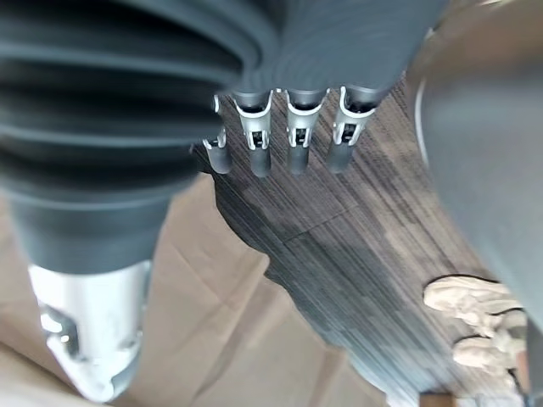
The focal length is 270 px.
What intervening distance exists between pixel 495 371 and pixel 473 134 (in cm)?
105.5

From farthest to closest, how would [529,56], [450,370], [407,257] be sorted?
[450,370] > [407,257] > [529,56]

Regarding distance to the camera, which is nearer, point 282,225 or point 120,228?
point 120,228

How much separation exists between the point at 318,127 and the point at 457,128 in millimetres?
456

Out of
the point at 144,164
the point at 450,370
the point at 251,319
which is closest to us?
the point at 144,164

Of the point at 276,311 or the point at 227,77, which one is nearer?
the point at 227,77

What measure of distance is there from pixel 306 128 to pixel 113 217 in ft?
0.39

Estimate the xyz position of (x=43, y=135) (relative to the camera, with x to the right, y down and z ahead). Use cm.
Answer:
(-4.1, -1.5, 5.0)

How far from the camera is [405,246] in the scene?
0.68 meters

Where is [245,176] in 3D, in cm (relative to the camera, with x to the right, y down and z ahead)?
(-3.9, -11.1, 73.4)

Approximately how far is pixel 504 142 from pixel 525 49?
39 millimetres

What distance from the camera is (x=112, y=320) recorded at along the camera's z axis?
0.08 m

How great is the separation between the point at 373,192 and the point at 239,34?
2.046ft

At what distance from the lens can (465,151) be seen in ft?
0.49

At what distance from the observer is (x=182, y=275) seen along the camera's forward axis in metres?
0.44

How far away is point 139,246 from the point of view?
0.07 m

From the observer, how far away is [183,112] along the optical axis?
63 mm

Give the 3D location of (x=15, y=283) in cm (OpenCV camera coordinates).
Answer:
(-28.6, 7.8, 31.1)

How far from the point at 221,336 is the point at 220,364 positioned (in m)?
0.04

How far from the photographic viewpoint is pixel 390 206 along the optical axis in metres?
0.63

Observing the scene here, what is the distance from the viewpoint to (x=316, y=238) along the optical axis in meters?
0.78

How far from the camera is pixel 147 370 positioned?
35.9cm

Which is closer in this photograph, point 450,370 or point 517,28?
point 517,28
